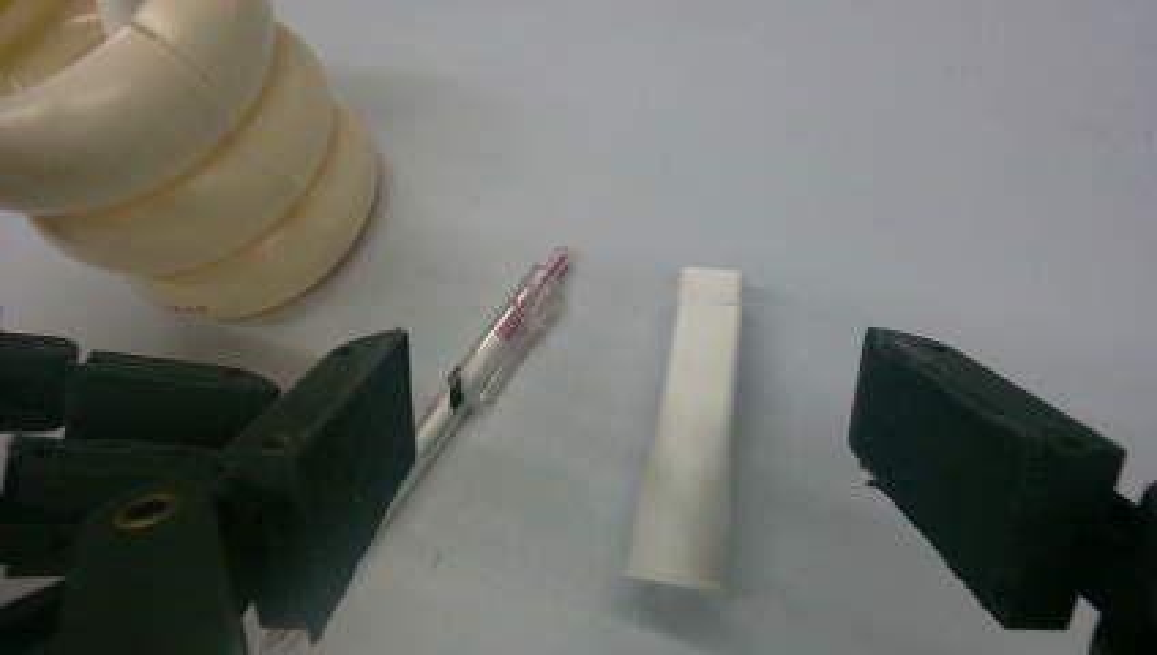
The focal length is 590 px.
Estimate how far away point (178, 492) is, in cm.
6.2
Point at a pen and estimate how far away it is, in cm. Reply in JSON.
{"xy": [503, 339], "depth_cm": 19.1}
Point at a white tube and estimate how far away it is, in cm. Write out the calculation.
Pixel: (697, 421)
Opposite edges: (672, 586), (734, 270)
Apparent span = √((734 - 672)² + (586 - 270)²) = 322 px
Actual span ≈ 8.6 cm
Depth = focal length · actual span / apparent span = 590 · 8.6 / 322 = 15.8 cm
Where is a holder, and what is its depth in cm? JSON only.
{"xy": [206, 151], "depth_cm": 16.3}
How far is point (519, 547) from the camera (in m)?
0.168
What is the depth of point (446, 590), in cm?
16.7
